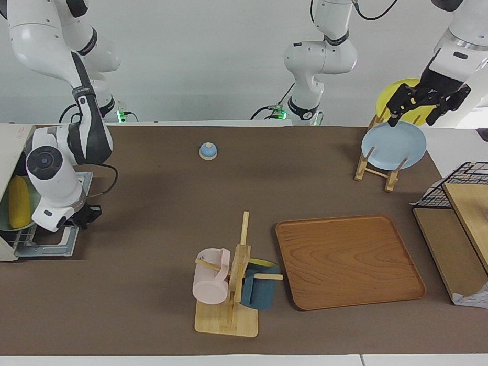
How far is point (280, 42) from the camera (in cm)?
162.9
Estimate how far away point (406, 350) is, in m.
0.800
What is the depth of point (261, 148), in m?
1.184
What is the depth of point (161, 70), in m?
1.741
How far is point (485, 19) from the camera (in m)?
0.514
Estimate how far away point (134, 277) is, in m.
0.896
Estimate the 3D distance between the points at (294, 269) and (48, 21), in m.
0.864
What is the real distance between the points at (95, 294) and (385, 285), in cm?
79.5
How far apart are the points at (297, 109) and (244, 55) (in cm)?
57.0
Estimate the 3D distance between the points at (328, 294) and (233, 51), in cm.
129.4
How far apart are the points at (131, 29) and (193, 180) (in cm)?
92.1
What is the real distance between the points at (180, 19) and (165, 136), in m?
0.678
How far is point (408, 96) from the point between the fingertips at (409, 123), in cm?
11.1
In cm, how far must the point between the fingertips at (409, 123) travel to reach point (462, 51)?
20.9
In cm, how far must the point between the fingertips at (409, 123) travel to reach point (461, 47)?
21.0
